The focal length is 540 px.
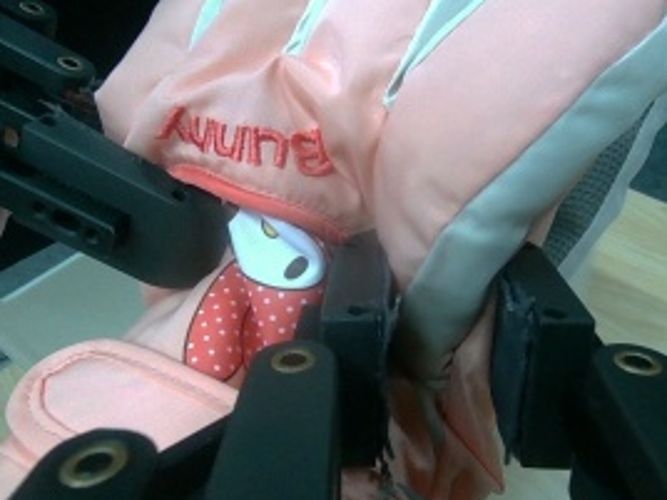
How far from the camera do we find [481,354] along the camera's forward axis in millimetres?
89

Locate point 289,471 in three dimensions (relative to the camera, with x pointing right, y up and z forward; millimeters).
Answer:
(-4, -21, 51)

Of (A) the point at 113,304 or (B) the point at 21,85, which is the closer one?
(B) the point at 21,85

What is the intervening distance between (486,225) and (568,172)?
13 mm

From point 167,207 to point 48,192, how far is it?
0.02 metres

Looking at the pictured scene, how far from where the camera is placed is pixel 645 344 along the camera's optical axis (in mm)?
369

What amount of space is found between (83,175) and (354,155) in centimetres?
5.2

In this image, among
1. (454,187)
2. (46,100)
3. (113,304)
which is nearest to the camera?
(454,187)

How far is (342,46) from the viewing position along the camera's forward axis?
3.33 inches

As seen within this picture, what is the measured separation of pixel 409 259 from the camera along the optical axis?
8.4 cm

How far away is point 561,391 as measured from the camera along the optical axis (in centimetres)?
7.3

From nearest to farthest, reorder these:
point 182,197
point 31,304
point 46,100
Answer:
point 182,197, point 46,100, point 31,304

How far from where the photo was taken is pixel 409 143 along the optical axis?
0.255ft

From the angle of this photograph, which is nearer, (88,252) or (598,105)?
(598,105)

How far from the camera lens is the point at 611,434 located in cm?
5.9

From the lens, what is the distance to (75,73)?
0.429ft

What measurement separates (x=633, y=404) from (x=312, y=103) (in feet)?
0.20

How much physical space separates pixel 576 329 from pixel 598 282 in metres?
0.39

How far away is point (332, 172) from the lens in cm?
8.9

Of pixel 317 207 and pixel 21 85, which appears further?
pixel 21 85

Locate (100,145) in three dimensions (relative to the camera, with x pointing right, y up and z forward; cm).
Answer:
(-4.5, 2.0, 11.0)

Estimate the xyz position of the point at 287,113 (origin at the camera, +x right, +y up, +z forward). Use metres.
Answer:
(-0.007, 0.022, 0.089)

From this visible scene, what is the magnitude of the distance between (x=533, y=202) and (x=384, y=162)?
0.075 ft
